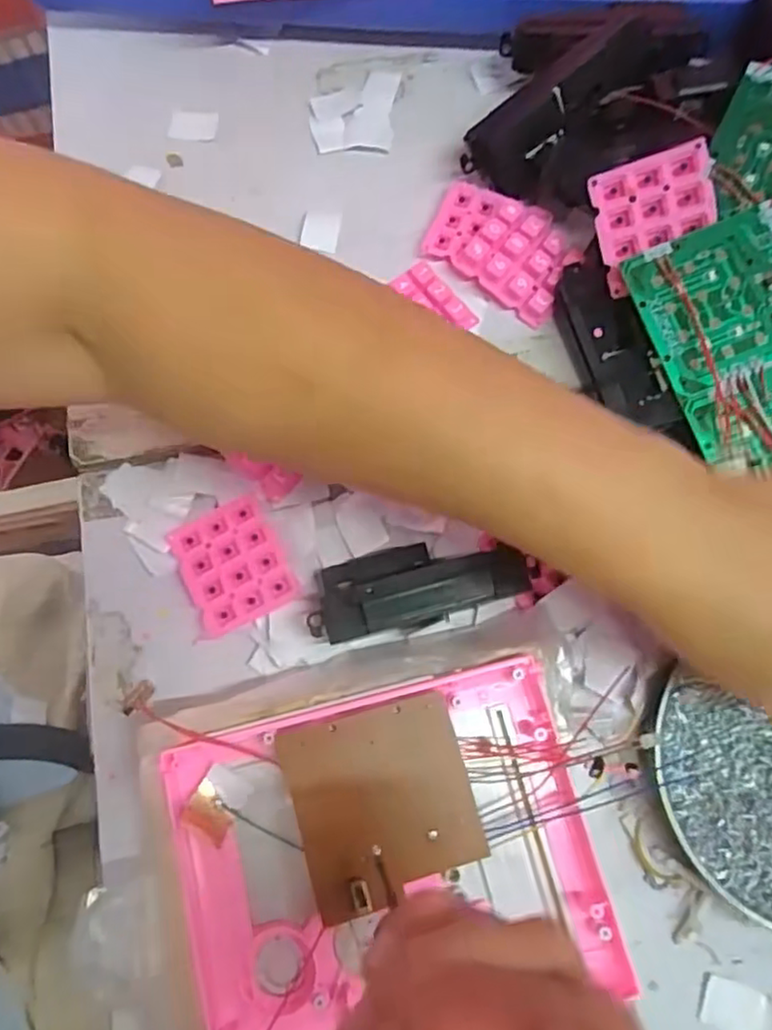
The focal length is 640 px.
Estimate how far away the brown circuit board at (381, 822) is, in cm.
26.6
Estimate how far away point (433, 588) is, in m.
0.296
